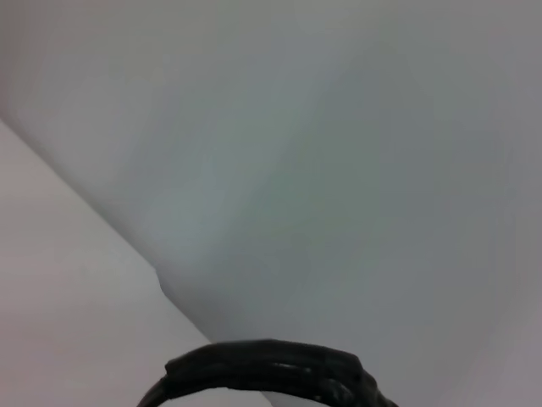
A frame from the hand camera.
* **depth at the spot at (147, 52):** 64 centimeters.
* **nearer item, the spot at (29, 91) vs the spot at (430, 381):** The spot at (430, 381).
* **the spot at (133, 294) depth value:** 52 centimeters.
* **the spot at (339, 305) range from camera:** 49 centimeters.
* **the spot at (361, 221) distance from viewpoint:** 48 centimeters.
